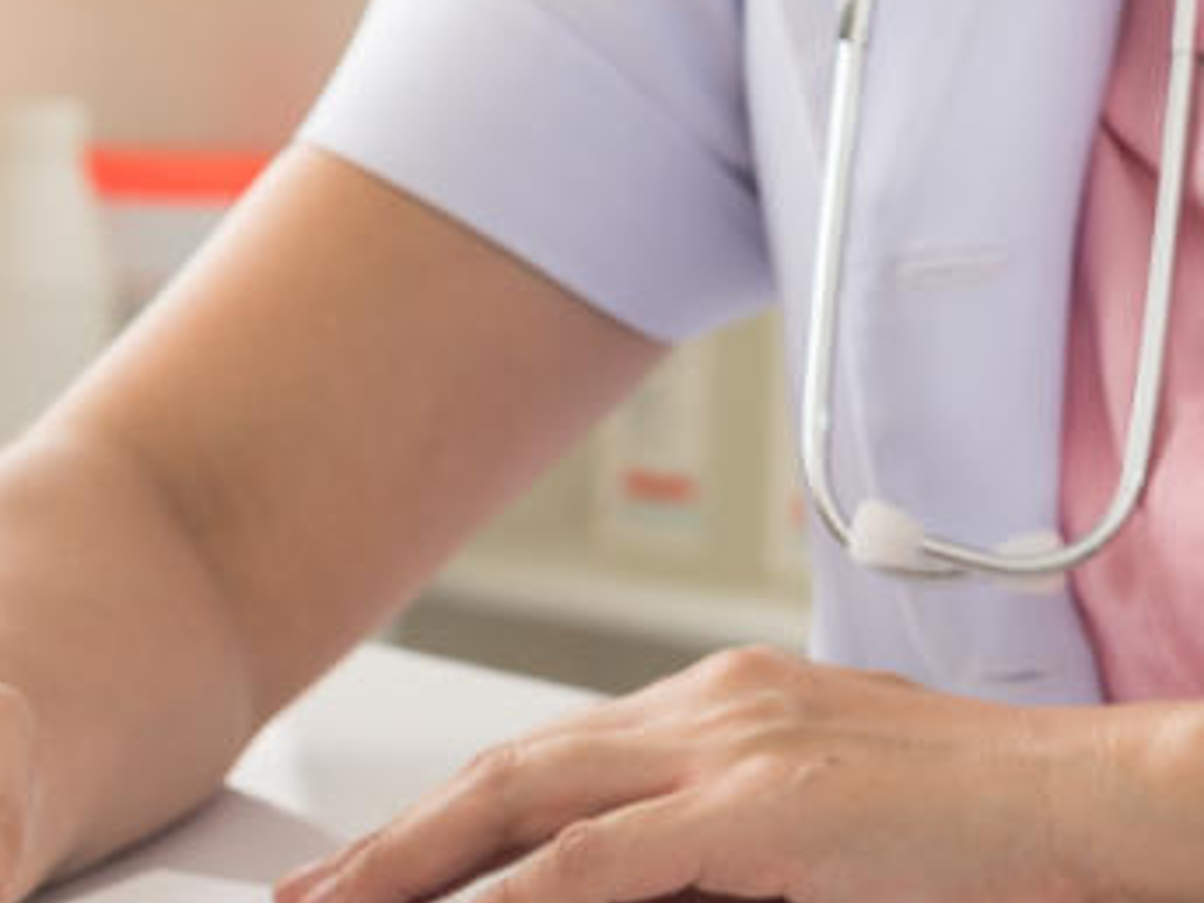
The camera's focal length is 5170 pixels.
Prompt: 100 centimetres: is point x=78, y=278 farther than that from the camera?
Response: yes

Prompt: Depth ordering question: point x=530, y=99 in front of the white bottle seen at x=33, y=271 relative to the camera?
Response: yes

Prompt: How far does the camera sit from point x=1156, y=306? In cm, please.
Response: 120.1

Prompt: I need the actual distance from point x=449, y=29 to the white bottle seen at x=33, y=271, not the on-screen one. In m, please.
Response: 0.952

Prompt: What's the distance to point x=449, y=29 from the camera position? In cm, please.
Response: 135.0

